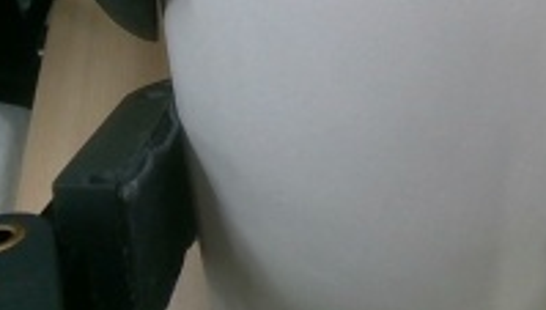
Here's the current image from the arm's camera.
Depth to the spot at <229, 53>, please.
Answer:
6.4 cm
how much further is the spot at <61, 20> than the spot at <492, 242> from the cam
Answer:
27.1 cm
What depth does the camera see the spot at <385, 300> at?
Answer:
7.2 cm
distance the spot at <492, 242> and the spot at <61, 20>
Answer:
31.9 cm
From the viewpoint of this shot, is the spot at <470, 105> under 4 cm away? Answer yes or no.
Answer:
no
